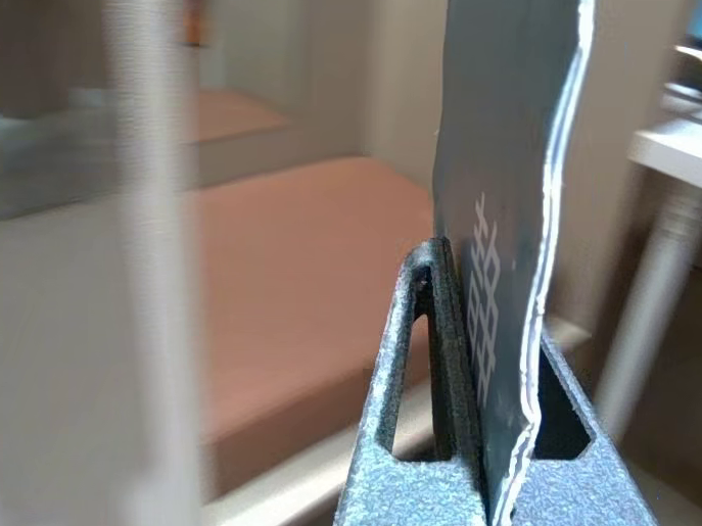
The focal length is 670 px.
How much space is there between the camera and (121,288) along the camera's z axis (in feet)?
0.951

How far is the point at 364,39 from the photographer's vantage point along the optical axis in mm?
1066

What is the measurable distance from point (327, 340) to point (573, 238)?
399mm

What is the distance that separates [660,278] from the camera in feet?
2.752

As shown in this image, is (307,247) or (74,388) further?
(307,247)

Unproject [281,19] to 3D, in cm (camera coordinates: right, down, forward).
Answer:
(-9.9, -35.4, 99.2)

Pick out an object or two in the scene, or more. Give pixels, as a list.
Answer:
- sign (509, 115)

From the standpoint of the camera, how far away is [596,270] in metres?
0.882

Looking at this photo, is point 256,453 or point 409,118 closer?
point 256,453

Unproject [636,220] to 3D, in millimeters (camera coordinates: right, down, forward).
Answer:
(372, -56, 846)

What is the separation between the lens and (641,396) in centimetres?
139.3

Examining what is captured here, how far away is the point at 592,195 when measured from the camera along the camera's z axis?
0.857 metres

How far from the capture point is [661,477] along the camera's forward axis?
3.958 ft

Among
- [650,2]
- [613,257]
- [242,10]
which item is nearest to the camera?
[650,2]

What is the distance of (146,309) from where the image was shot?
303 mm

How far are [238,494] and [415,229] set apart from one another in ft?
1.482

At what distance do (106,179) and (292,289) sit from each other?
0.535 meters

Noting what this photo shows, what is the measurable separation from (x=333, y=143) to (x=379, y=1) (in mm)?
232
